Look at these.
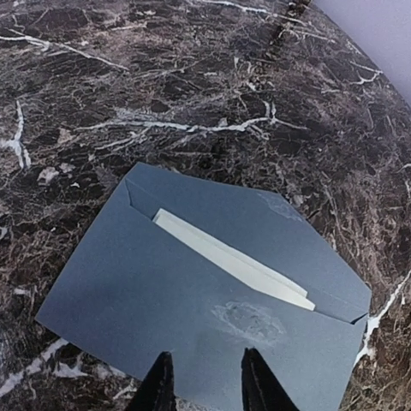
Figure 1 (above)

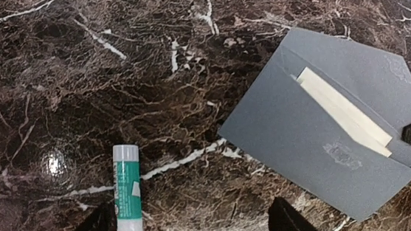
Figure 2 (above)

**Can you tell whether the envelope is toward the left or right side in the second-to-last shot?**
left

